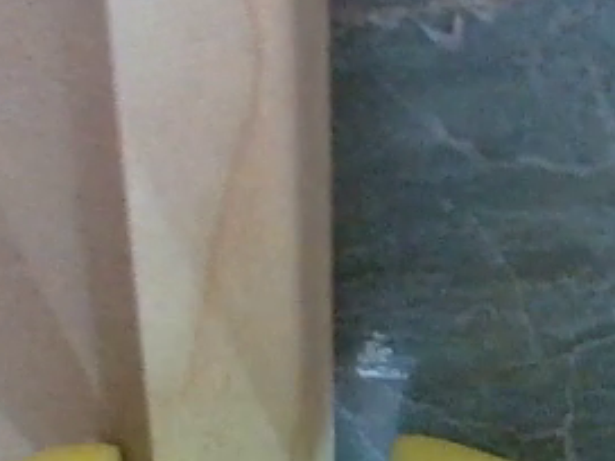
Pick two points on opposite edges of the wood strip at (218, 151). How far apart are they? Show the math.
True size ≈ 1.8 cm
Edges: (123, 155), (326, 147)
Size in pixels = sqrt((326 - 123)^2 + (155 - 147)^2) = 203 px
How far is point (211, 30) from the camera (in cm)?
7.3
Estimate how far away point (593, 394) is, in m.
0.086
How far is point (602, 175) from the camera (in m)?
0.079
